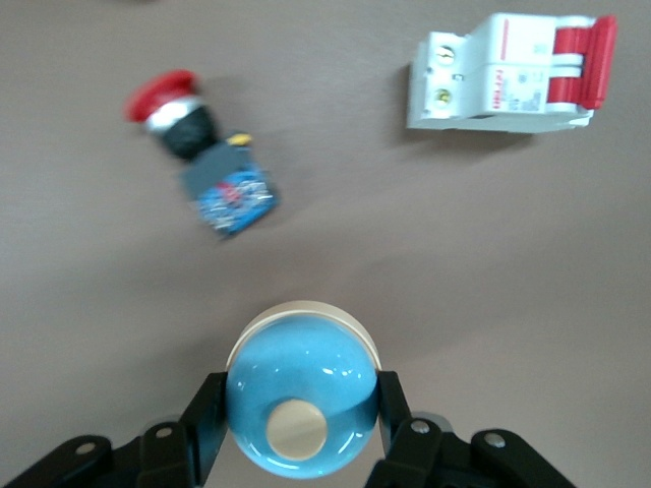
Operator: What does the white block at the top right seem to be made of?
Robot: Mostly plastic
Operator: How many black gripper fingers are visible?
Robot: There are two black gripper fingers.
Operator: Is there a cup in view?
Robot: No, there is no cup in view.
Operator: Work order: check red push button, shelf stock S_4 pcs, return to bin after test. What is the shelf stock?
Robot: The shelf stock is S_4 pcs.
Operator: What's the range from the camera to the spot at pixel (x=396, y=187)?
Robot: About 0.217 m
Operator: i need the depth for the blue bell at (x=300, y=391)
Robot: About 0.126 m
